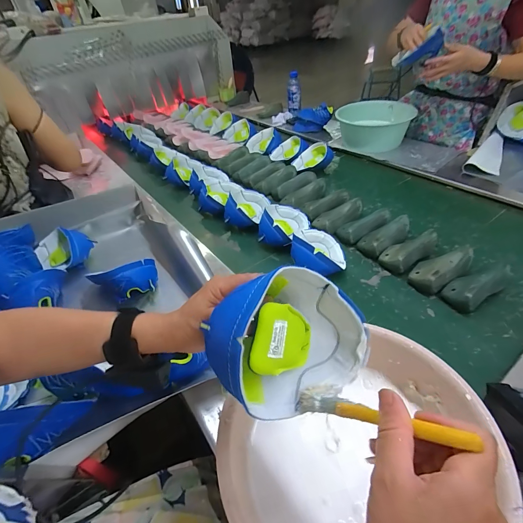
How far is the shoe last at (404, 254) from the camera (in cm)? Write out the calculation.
Opposite edges: (381, 266), (436, 233)
Actual size ~ 16.4 cm
Apparent size = sqrt((436 - 381)**2 + (266 - 233)**2) = 64 px
Focal length ~ 300 px
Distance from the camera = focal length * actual size / apparent size = 300 * 16.4 / 64 = 76.9 cm
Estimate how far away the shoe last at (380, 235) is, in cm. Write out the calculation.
Opposite edges: (359, 251), (409, 218)
Actual size ~ 16.1 cm
Apparent size = sqrt((409 - 359)**2 + (251 - 218)**2) = 60 px
Distance from the camera = focal length * actual size / apparent size = 300 * 16.1 / 60 = 80.5 cm
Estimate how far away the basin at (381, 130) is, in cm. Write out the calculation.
Opposite edges: (334, 115), (416, 115)
Actual size ~ 36.2 cm
Apparent size = 416 - 334 = 82 px
Distance from the camera = focal length * actual size / apparent size = 300 * 36.2 / 82 = 132.4 cm
